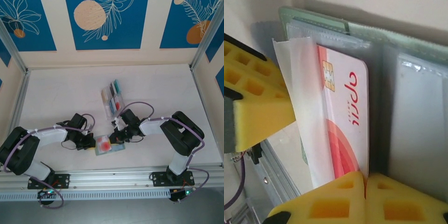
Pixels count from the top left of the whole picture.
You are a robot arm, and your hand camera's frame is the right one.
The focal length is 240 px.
In my own camera frame, to point at the card at (346, 110) I have to go up.
Measured from the camera, the card at (346, 110) is nine centimetres away.
